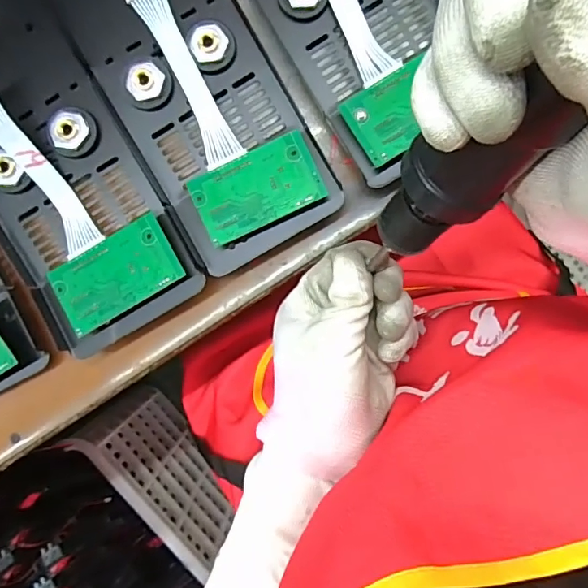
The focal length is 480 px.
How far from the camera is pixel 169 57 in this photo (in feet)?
0.939

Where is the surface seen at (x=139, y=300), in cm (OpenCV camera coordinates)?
(-9.1, 0.4, 28.8)

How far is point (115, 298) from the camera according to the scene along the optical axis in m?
0.289

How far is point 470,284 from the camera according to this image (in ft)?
1.371

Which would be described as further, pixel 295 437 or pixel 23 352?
pixel 23 352

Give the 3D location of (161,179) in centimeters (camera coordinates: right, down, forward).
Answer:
(-8.2, -7.1, 29.8)

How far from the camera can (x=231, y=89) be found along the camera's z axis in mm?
291

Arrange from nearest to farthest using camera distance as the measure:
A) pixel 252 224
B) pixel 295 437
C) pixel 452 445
pixel 452 445, pixel 295 437, pixel 252 224

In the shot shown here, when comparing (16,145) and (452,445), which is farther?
(16,145)

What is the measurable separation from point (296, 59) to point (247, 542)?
280mm

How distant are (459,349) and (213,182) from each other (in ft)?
0.585

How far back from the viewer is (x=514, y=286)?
1.334 feet

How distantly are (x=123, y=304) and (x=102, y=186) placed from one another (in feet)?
0.248

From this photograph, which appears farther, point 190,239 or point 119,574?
point 119,574

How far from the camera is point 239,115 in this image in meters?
0.295

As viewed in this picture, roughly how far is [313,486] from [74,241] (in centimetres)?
20.0

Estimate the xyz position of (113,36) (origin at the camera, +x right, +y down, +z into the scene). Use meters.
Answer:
(-0.109, -0.155, 0.289)

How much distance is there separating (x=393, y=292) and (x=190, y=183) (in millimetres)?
136

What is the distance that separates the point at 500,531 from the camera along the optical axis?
174 mm

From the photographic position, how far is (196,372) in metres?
0.477

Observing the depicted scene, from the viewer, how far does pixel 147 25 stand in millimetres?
285

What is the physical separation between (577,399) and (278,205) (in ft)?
0.588

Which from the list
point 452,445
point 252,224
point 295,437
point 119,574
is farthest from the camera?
point 119,574
